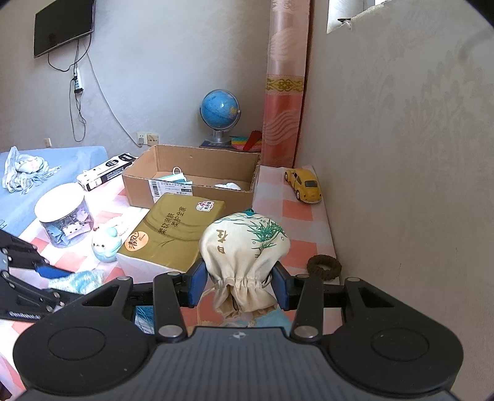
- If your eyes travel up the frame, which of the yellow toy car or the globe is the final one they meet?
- The globe
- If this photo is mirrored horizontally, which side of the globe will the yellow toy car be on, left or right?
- Left
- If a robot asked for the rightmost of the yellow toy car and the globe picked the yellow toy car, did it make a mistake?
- No
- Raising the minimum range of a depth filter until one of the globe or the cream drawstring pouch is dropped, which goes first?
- The cream drawstring pouch
